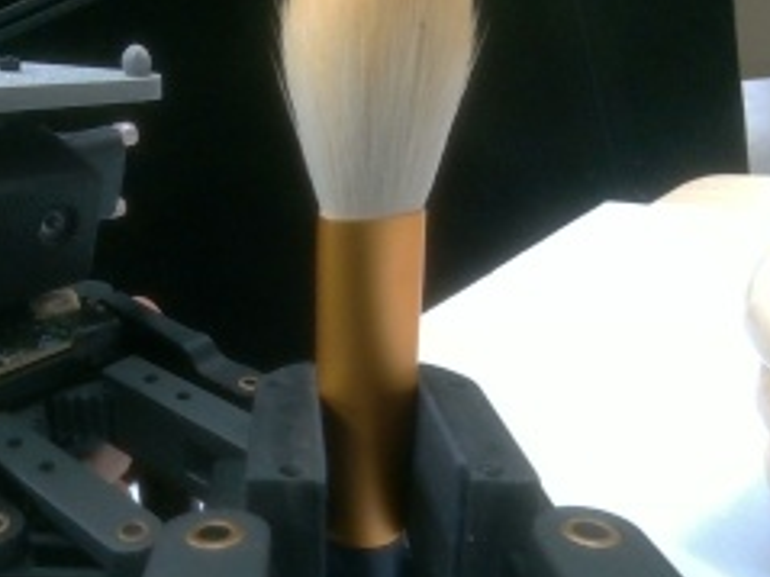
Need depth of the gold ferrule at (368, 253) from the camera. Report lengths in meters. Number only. 0.087
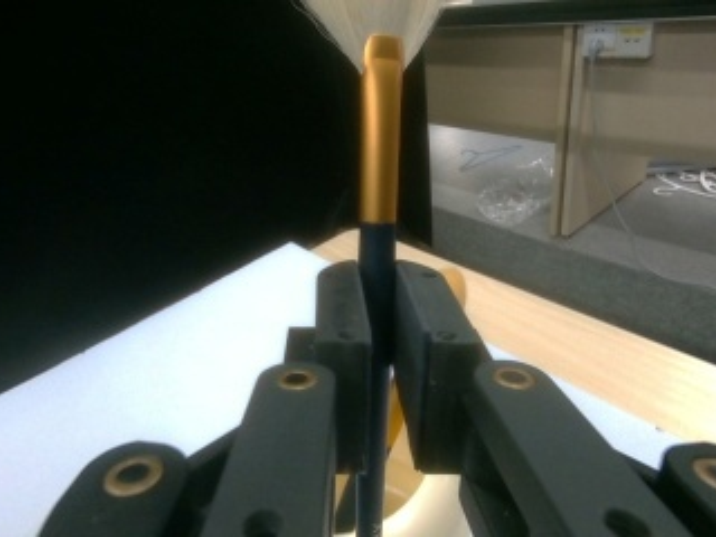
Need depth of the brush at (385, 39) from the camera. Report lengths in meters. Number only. 0.085
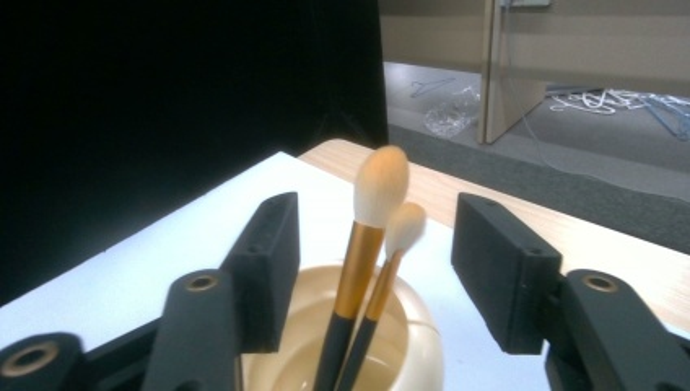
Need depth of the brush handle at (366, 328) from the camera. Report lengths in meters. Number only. 0.162
